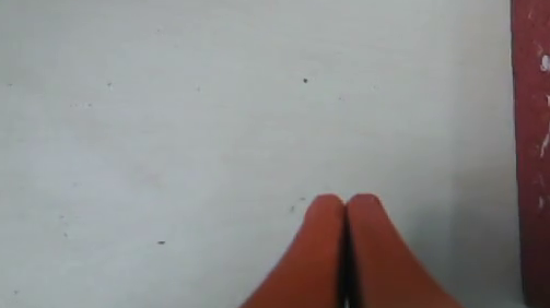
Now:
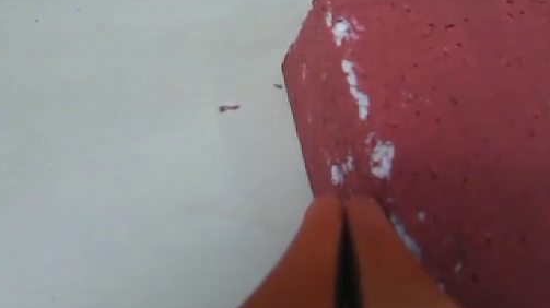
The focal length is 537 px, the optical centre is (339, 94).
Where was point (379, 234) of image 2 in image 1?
on the gripper
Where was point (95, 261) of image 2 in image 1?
[497, 22]
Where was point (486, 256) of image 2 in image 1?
out of view
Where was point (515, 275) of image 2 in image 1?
out of view
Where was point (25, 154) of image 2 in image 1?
out of view
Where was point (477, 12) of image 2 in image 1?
out of view
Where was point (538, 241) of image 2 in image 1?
out of view
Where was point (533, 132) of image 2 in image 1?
out of view
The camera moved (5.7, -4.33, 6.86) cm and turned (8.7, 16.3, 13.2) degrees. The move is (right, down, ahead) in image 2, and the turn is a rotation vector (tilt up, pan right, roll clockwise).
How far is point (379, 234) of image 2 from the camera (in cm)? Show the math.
In image 1: it moves with the camera, so can't triangulate
Depth: about 9.6 cm
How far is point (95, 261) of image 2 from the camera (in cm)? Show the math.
In image 1: (497, 22)
Lens distortion: small
Corrected for the turn = (497, 22) rotated by (-8.7, -16.3, -13.2) degrees = (330, 90)
Shift in x = 330 - 95 = 235 px
Pixels from centre = 330 - 339 = -9 px
Depth = (focal length * move right - pixels from centre * move ahead) / shift = (537 * 5.7 - (-9) * 6.86) / 235 = (3060.9 - (-61.74)) / 235 = 3122.64 / 235 = 13.3 cm
